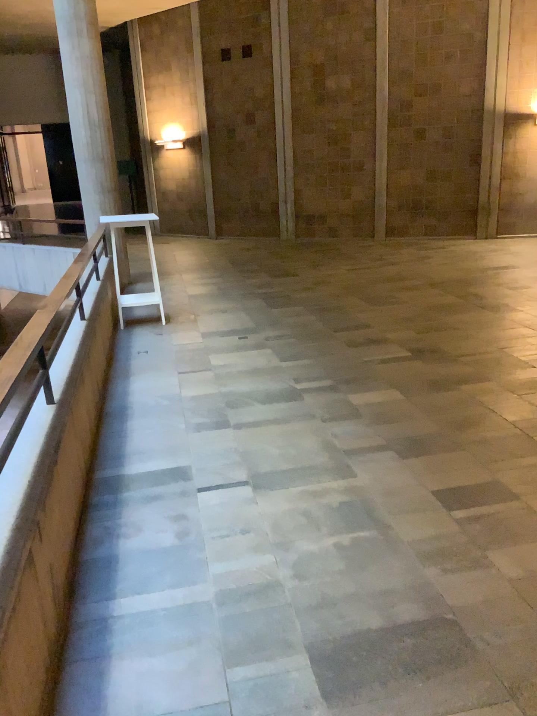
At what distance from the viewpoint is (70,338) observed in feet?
13.1

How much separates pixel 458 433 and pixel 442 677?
192 centimetres

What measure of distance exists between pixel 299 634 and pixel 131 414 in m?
2.40

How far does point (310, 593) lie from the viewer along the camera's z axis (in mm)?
2471

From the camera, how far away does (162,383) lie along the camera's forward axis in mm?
4820

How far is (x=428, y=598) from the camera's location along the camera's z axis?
241cm

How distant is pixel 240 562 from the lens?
106 inches

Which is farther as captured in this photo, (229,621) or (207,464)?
(207,464)

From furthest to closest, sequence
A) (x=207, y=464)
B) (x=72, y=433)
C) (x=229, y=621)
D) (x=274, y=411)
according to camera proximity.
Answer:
(x=274, y=411), (x=207, y=464), (x=72, y=433), (x=229, y=621)

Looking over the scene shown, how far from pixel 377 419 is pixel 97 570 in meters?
2.09

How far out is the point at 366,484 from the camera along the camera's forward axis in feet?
10.7

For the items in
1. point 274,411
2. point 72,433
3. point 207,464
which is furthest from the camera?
point 274,411

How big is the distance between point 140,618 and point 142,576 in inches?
10.0

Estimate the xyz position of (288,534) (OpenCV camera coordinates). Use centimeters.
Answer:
(10, 88, 286)

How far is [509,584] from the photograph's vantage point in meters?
2.45

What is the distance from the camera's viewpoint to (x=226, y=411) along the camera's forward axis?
168 inches

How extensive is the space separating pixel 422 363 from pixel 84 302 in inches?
112

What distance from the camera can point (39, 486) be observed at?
95.5 inches

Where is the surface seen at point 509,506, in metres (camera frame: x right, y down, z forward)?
(1.21, 0.78, 2.99)

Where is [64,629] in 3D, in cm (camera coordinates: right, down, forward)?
(-78, 107, 229)

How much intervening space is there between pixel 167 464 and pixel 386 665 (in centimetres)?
185
